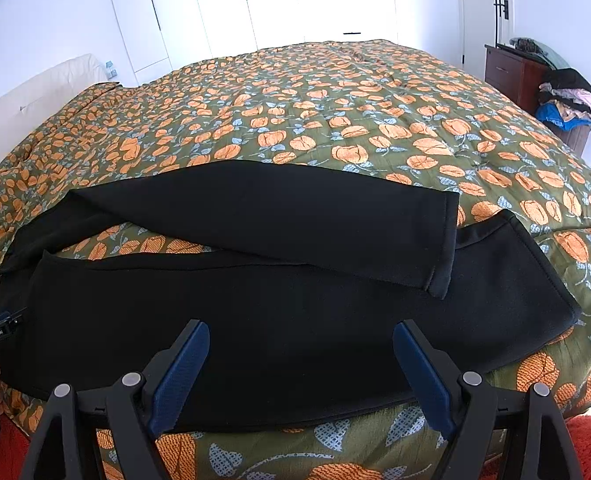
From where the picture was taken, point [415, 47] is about 1893 mm away.
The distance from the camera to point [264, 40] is 1764 mm.
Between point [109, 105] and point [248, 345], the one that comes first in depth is point [248, 345].
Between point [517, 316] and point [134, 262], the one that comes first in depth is point [517, 316].
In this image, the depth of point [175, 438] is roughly 116 mm.
